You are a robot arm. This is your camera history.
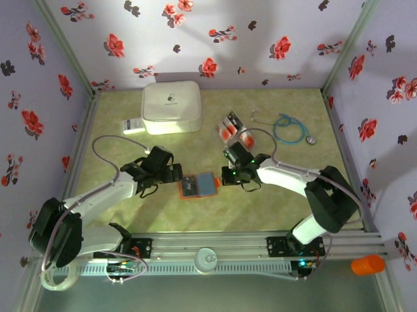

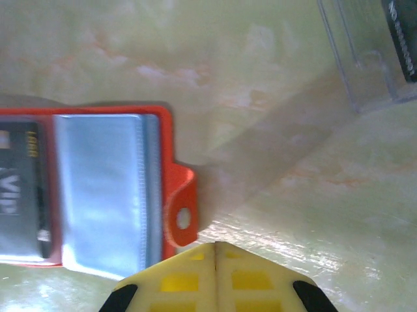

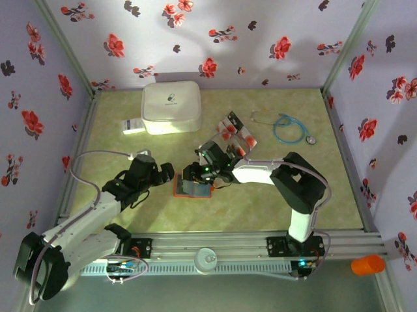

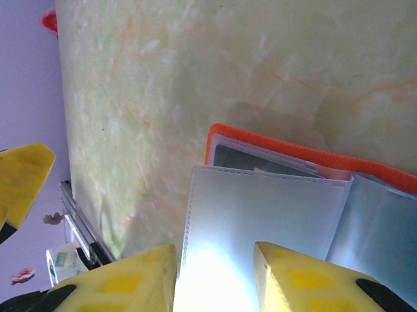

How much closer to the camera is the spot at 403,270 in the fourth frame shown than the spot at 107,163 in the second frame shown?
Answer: 0.056 m
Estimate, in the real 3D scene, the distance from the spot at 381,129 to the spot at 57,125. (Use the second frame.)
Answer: Roughly 0.167 m
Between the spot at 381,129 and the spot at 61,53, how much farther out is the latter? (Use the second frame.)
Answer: Roughly 0.050 m
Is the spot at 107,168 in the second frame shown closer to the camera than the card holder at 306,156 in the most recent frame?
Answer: No
